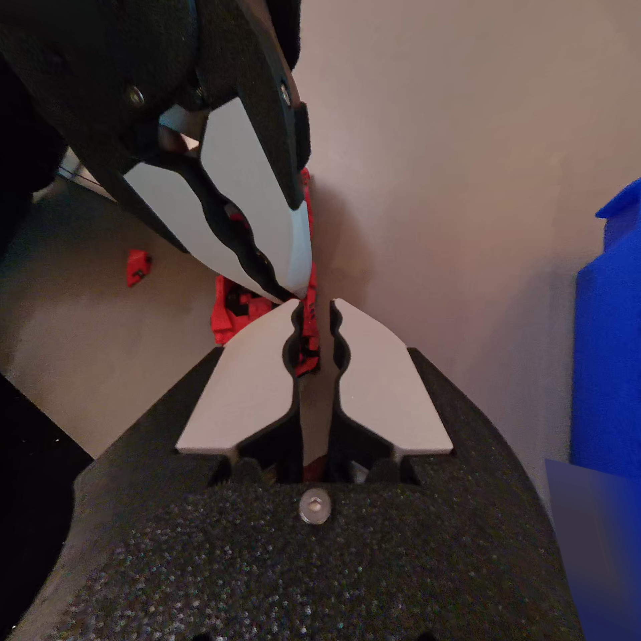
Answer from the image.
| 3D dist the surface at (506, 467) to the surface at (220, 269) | 13.7 cm |
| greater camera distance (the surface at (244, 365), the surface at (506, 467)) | The surface at (244, 365) |
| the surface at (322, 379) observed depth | 17.7 cm |
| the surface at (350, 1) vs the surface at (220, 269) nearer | The surface at (220, 269) |
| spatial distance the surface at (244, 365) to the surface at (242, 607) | 5.7 cm |
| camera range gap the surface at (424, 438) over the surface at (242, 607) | 2.7 cm |
